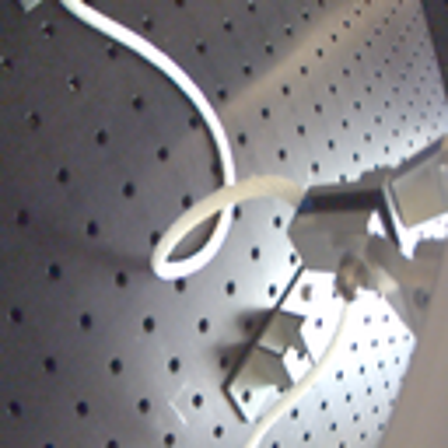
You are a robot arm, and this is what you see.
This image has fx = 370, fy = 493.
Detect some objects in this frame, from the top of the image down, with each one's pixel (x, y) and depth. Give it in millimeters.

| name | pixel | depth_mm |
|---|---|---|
| white cable | [89, 15] | 161 |
| white cable | [257, 187] | 148 |

